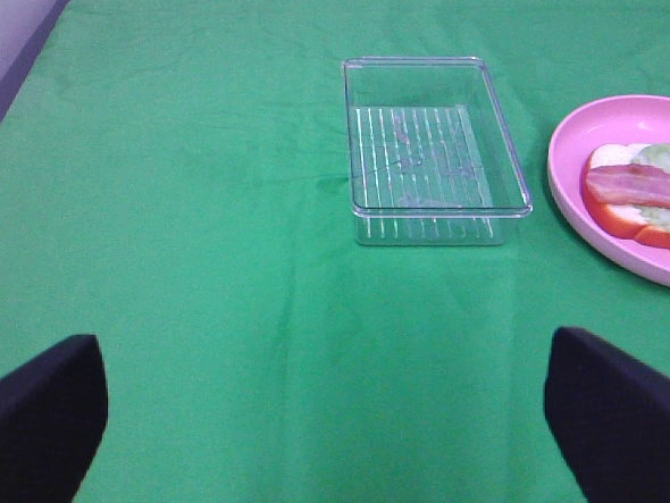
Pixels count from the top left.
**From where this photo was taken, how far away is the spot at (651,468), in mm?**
Around 91 millimeters.

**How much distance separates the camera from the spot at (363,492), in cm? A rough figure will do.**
It's about 34 centimeters away.

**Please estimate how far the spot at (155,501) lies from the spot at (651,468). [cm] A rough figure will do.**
About 31 centimeters apart.

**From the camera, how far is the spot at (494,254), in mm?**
It's about 447 millimeters away.

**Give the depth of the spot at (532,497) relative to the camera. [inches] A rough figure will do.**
Close to 13 inches.

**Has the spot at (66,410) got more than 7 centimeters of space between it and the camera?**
Yes.

